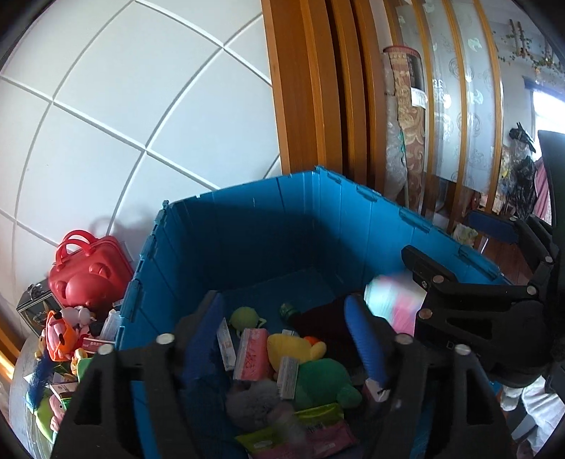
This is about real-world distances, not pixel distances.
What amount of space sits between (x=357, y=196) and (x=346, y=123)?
0.477 m

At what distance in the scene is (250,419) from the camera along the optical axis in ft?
0.737

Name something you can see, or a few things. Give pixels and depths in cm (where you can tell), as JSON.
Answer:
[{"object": "green plush", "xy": [322, 382], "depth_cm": 27.2}, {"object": "grey tabletop", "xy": [18, 382]}, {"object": "yellow plush", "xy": [290, 347], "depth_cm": 34.0}, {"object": "pink tissue pack", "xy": [251, 354], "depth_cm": 34.0}, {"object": "tall blue bin", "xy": [269, 225], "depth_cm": 56.9}, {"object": "red bear-shaped case", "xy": [86, 272]}]

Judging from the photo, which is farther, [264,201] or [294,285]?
[294,285]

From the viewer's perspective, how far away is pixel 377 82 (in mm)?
690

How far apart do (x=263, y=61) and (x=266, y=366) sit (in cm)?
87.1

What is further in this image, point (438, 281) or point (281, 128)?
point (281, 128)

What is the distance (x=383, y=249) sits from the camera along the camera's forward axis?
0.348 m

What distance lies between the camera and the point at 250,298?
57.2 cm

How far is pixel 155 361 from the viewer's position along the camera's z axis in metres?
0.061

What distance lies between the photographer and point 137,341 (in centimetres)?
16.1

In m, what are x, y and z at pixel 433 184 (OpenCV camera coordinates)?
(0.924, -0.287, 1.103)

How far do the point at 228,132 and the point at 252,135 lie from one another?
8.7 centimetres

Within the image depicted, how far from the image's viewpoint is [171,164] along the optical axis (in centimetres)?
60.3

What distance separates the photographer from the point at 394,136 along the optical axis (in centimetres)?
86.0

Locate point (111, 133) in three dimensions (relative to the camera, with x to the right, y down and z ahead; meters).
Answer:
(-0.507, -0.291, 0.460)

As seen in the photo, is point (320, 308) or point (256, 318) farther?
point (256, 318)

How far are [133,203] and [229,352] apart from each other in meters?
0.530
